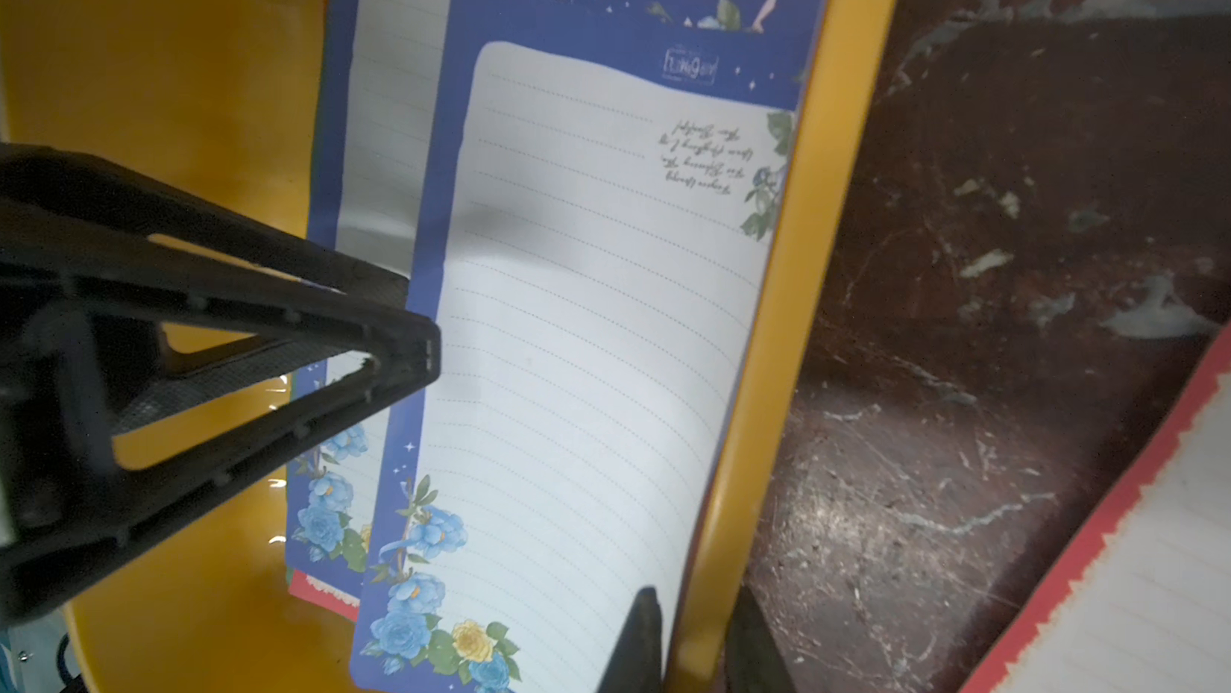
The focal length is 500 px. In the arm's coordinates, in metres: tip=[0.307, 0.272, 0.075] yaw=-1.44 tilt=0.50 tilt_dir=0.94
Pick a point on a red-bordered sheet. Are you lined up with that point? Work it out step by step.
Red-bordered sheet: at (1228, 543)
Spot straight below the gripper: (693, 613)
Offset right in the image ~ 0.104 m
Offset up in the image ~ 0.004 m
Image right, in the arm's axes = (cos(yaw), sin(yaw)) = (cos(-1.44), sin(-1.44)) = (0.130, -0.991)
Image up, in the arm's axes = (-sin(yaw), cos(yaw)) = (0.991, 0.130)
Move = offset right * image right + offset up * image up = 0.104 * (0.130, -0.991) + 0.004 * (0.991, 0.130) = (0.017, -0.103) m
New position = tip + move = (0.307, 0.272) + (0.017, -0.103) = (0.324, 0.169) m
Distance to move = sqrt(0.017**2 + (-0.103)**2) = 0.104 m
Lined up (within 0.02 m)? 0.104 >= 0.02, so no
